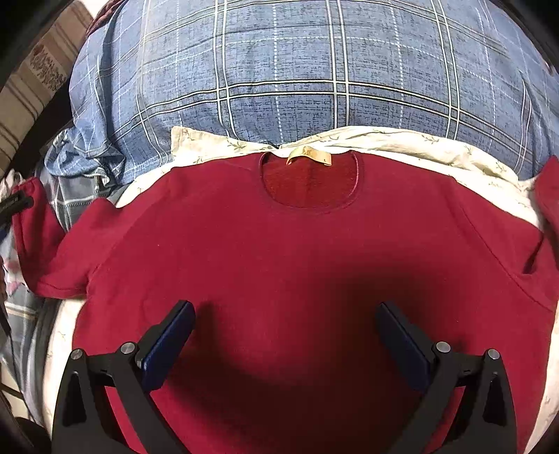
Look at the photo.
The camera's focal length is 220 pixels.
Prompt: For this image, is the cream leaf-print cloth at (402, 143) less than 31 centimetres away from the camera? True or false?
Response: True.

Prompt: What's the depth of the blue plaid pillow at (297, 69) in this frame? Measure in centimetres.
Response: About 19.9 centimetres.

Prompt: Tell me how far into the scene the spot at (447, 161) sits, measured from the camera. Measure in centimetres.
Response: About 20.3 centimetres.

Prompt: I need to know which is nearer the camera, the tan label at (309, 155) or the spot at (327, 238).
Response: The spot at (327, 238).

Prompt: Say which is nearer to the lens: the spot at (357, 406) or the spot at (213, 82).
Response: The spot at (357, 406).

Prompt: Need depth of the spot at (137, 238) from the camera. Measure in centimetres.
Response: About 15.4 centimetres.

